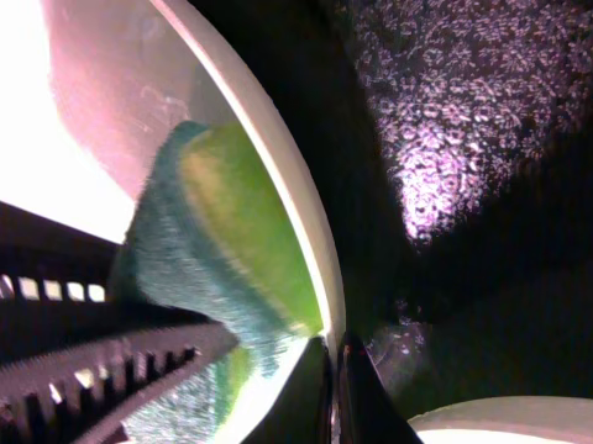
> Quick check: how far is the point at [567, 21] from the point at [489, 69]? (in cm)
It comes to 1.3 cm.
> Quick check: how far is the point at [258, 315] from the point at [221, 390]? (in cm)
It comes to 4.2 cm.
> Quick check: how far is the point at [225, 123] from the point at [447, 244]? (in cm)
It comes to 5.8 cm.
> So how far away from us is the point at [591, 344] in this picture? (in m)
Roughly 0.075 m from the viewpoint.
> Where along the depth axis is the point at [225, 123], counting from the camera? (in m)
Depth: 0.096 m.
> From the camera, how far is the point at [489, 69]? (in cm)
It's 6.7 cm away.
